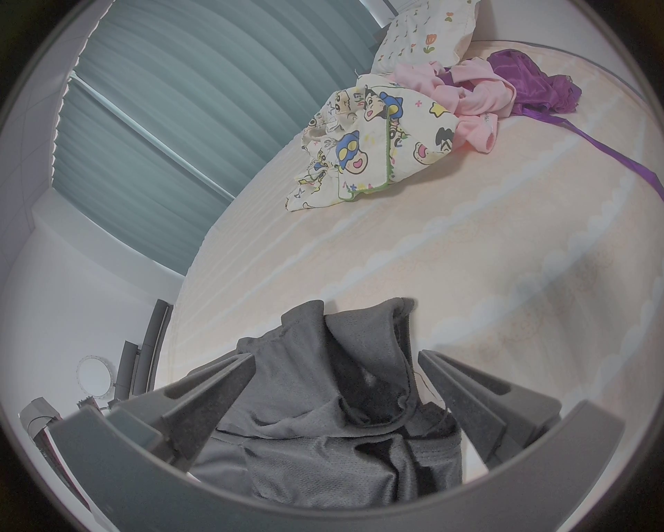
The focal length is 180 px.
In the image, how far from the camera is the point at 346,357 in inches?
4.60

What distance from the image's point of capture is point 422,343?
0.346 feet

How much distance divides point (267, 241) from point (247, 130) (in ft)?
4.319

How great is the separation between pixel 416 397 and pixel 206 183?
186.0 centimetres

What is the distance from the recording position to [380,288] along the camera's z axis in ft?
0.475

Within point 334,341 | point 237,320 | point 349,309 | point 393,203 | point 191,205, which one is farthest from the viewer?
point 191,205

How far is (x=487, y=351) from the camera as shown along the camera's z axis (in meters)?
0.078

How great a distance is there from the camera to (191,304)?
568 millimetres

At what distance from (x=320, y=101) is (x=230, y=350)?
151.9cm

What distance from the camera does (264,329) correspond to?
0.215m

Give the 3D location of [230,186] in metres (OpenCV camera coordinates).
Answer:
(-0.899, -0.705, 1.386)

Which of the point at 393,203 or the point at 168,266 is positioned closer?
the point at 393,203

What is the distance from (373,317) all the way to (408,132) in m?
0.166

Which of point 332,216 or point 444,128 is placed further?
point 332,216

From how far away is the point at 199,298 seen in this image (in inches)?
20.66

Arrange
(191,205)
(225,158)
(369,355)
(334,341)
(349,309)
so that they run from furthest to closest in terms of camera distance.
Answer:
(191,205), (225,158), (349,309), (334,341), (369,355)

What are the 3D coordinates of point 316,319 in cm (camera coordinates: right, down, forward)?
(-1.2, 4.1, 13.6)

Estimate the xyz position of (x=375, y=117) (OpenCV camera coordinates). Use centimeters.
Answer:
(4.3, -14.7, 14.3)

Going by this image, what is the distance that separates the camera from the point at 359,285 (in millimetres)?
160

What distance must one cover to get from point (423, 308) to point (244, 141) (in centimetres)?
159.8

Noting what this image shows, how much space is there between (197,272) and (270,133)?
1.111 metres

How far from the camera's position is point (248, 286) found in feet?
0.995
